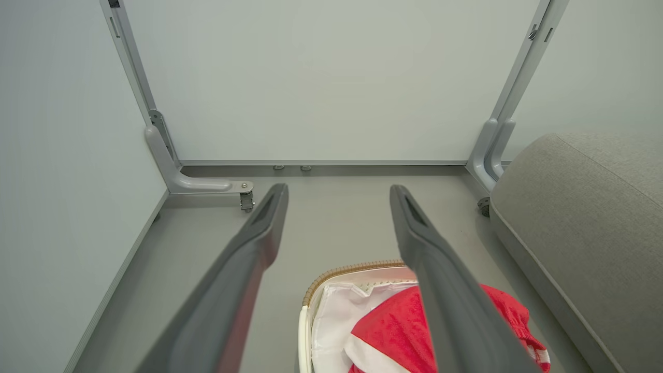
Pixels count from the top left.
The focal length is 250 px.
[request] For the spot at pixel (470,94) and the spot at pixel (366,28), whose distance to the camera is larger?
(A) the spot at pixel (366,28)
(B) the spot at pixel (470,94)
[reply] B
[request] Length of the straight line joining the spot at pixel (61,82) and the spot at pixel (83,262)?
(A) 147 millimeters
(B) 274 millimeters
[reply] B
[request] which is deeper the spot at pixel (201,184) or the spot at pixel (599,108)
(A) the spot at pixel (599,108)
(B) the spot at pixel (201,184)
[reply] A
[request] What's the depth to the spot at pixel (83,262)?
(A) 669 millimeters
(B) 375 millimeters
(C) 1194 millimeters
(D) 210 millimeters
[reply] B
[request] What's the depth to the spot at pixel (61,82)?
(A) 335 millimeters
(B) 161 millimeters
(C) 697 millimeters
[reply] A
